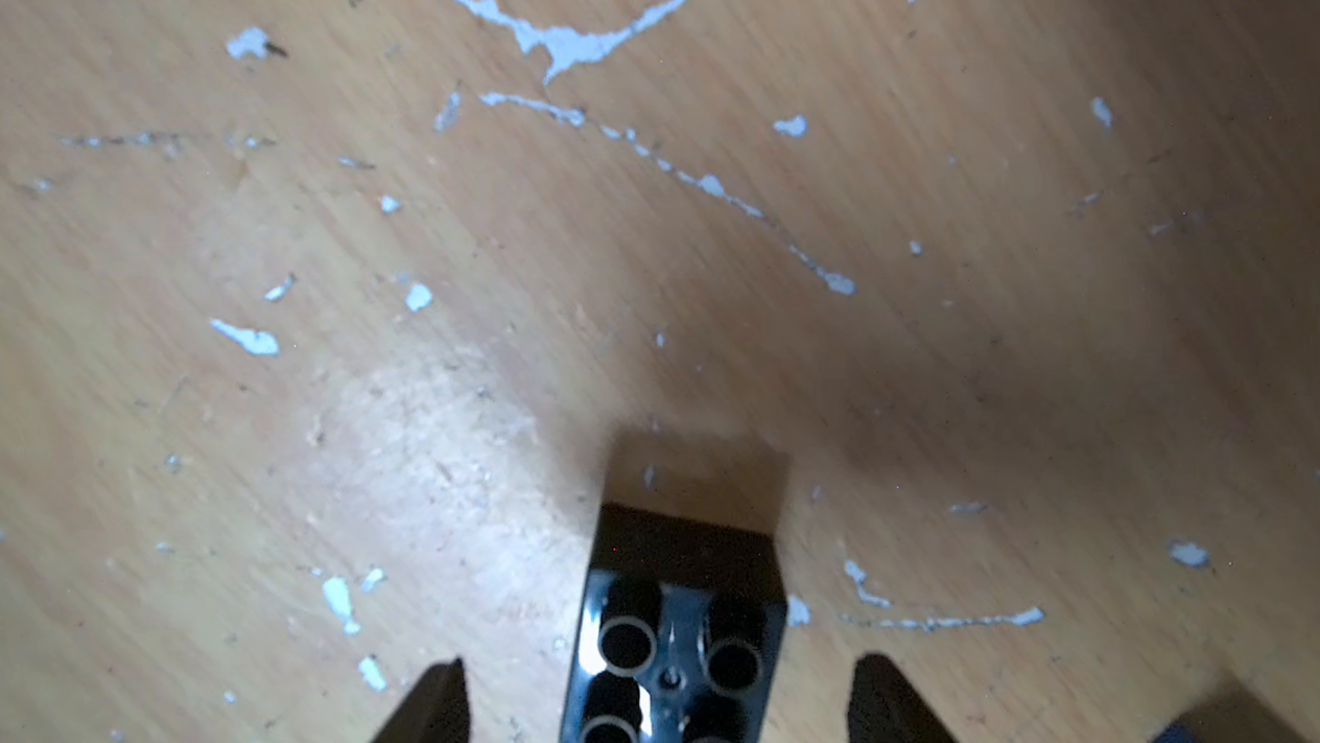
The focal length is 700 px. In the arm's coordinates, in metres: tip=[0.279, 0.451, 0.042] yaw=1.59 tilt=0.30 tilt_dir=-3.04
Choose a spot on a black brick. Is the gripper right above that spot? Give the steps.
Black brick: pixel (674, 644)
Where the gripper would land: (645, 662)
Offset right in the picture ≈ 0.005 m
Offset up in the picture ≈ -0.001 m
Picture right, in the arm's axes = (cos(yaw), sin(yaw)) = (cos(1.59), sin(1.59)) = (-0.019, 1.000)
Picture up, in the arm's axes = (-sin(yaw), cos(yaw)) = (-1.000, -0.019)
Move = offset right * picture right + offset up * picture up = 0.005 * (-0.019, 1.000) + (-0.001) * (-1.000, -0.019) = (0.001, 0.005) m
Goal = tip + move = (0.279, 0.451) + (0.001, 0.005) = (0.280, 0.456) m
Distance to move = sqrt(0.001^2 + 0.005^2) = 0.005 m
Lined up (within 0.02 m)? 0.005 < 0.02, so yes
